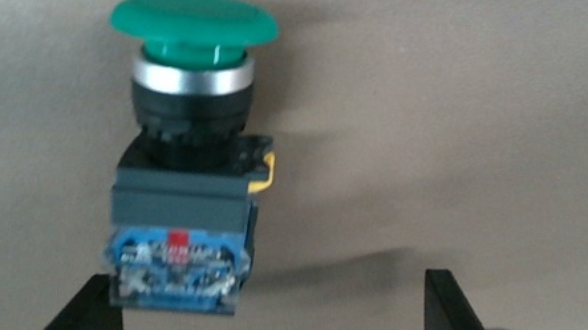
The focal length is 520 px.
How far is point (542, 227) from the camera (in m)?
0.159
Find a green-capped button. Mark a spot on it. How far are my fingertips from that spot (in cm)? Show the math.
Where the fingertips would meet: at (275, 283), depth ≈ 16.4 cm
Green-capped button: at (190, 31), depth ≈ 11.5 cm
Ahead = object depth - fingertip depth = 11.5 - 16.4 = -4.9 cm
Right of the fingertips ≈ -1.6 cm
Down from the fingertips ≈ -7.5 cm
Straight-line distance = sqrt(ahead^2 + right^2 + down^2) = sqrt((-4.9)^2 + (-1.6)^2 + (-7.5)^2) = 9.1 cm
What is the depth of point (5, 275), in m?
0.157
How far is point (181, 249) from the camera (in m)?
0.128
